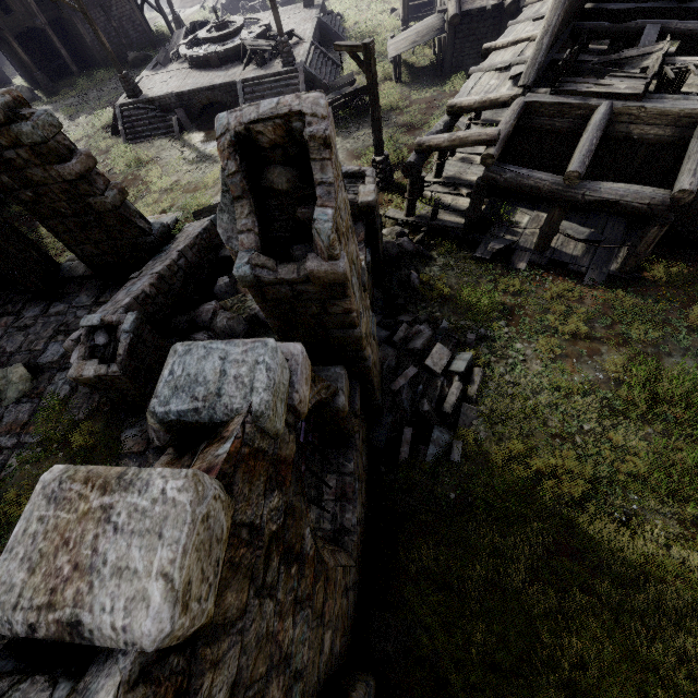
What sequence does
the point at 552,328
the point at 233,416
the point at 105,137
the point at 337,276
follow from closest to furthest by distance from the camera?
1. the point at 233,416
2. the point at 337,276
3. the point at 552,328
4. the point at 105,137

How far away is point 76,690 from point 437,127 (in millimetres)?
14196

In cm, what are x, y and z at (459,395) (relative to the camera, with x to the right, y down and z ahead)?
(260, 109, 821)

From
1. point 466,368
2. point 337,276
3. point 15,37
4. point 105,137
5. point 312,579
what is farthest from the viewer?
point 15,37

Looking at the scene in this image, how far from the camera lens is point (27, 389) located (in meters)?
9.59

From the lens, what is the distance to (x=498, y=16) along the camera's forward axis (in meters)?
17.0

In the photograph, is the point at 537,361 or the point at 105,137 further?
the point at 105,137

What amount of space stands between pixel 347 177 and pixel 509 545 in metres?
8.98

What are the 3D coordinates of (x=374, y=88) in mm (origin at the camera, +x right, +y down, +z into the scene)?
(865, -8775, 11773)

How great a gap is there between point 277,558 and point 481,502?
17.9 ft

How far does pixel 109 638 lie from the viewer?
129cm

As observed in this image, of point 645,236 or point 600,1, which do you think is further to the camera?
point 600,1

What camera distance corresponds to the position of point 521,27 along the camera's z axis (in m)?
13.5

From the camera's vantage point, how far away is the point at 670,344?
850cm

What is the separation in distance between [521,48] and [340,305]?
13894mm

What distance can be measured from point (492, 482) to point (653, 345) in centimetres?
558

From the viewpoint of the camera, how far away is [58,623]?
1.33 metres

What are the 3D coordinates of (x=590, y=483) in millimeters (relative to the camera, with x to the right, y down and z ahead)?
(4645, 2590, 6711)

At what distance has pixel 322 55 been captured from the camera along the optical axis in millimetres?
21344

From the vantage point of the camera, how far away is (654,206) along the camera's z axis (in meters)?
8.28

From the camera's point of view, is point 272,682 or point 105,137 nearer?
point 272,682

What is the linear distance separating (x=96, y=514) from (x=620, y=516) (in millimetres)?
7863

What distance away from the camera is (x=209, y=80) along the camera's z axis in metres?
20.8
